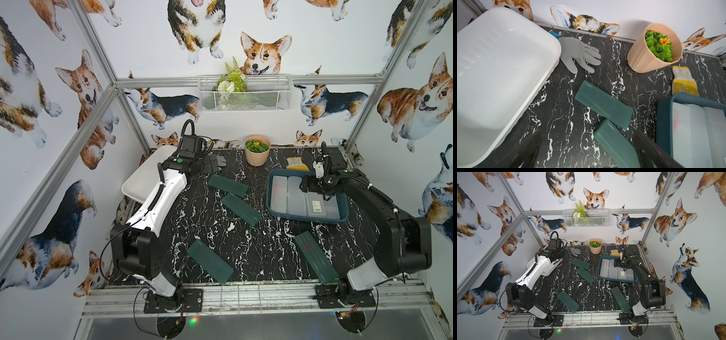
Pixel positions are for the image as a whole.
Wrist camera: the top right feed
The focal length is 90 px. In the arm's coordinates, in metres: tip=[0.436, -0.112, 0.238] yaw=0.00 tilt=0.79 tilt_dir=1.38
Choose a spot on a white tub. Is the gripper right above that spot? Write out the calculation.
White tub: at (493, 58)
Going straight down, the gripper lands at: (575, 120)
Gap right in the picture ~ -0.271 m
Gap up in the picture ~ 0.181 m
Picture right, in the arm's axes = (cos(yaw), sin(yaw)) = (cos(0.00), sin(0.00)) = (1.000, 0.000)
Picture up, in the arm's axes = (-sin(yaw), cos(yaw)) = (0.000, 1.000)
Move = gap right * picture right + gap up * picture up = -0.271 * (1.000, 0.000) + 0.181 * (0.000, 1.000) = (-0.271, 0.181) m
Goal = tip + move = (0.436, -0.112) + (-0.271, 0.181) = (0.165, 0.069) m
Distance to move = sqrt((-0.271)**2 + 0.181**2) = 0.326 m
Lined up (within 0.02 m)? 0.326 >= 0.02, so no
